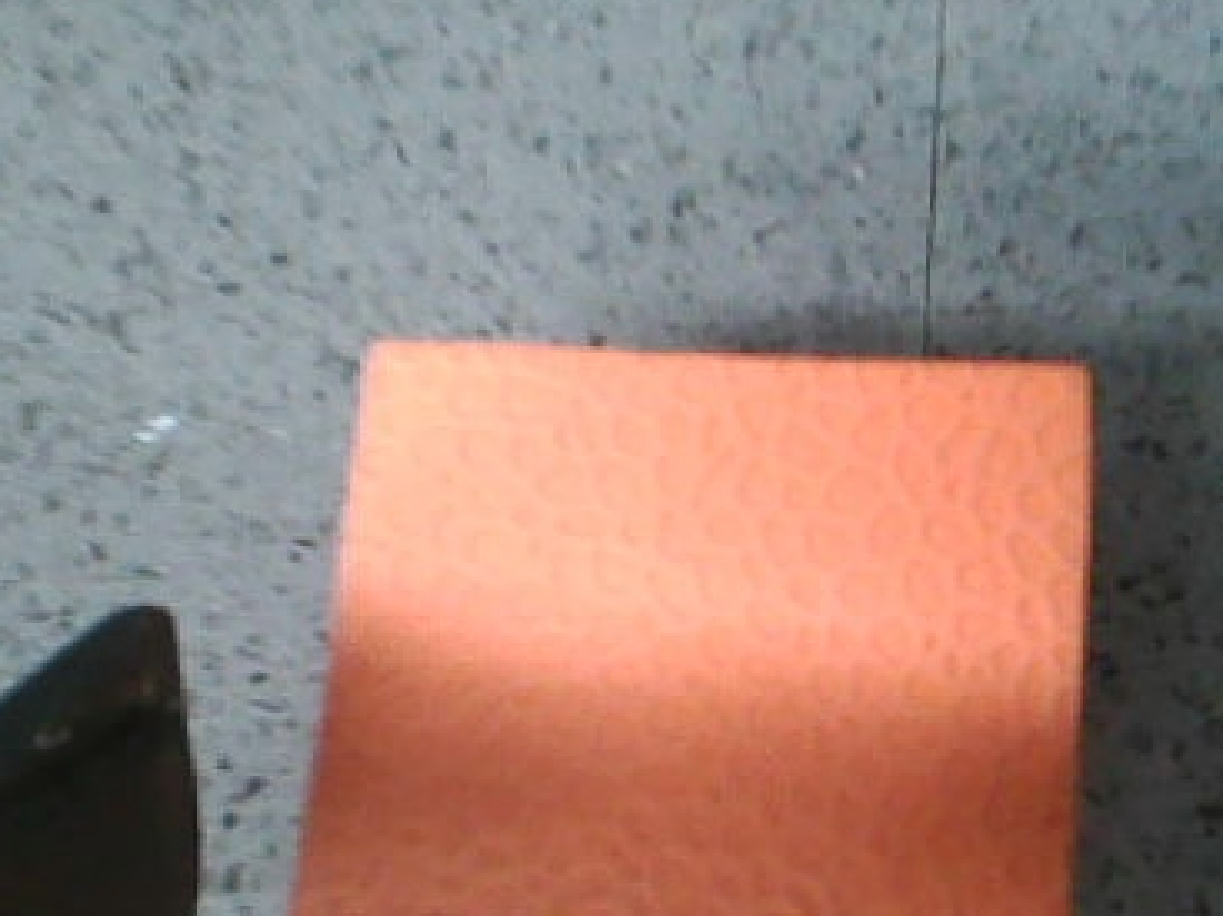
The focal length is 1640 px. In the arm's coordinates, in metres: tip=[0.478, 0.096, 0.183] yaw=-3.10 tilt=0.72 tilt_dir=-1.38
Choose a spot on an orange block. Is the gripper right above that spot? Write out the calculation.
Orange block: at (694, 781)
Where the gripper would land: (760, 718)
Gap right in the picture ≈ -0.005 m
Gap up in the picture ≈ -0.005 m
Picture right, in the arm's axes = (cos(yaw), sin(yaw)) = (cos(-3.10), sin(-3.10)) = (-0.999, -0.042)
Picture up, in the arm's axes = (-sin(yaw), cos(yaw)) = (0.042, -0.999)
Move = gap right × picture right + gap up × picture up = -0.005 × (-0.999, -0.042) + (-0.005) × (0.042, -0.999) = (0.005, 0.005) m
Target = tip + move = (0.478, 0.096) + (0.005, 0.005) = (0.483, 0.101) m
Distance to move = √(0.005² + 0.005²) = 0.007 m
Lined up (within 0.02 m)? 0.007 < 0.02, so yes
